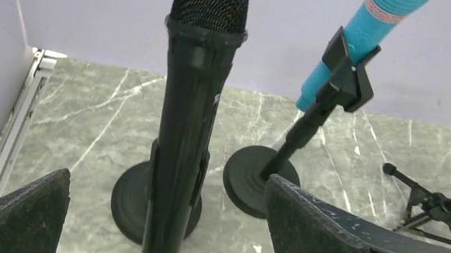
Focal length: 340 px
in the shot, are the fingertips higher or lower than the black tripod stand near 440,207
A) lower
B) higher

B) higher

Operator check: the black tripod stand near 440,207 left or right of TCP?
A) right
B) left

A) right

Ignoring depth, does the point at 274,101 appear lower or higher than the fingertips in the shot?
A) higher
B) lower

A) higher

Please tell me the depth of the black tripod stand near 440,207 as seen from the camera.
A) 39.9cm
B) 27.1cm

A) 39.9cm

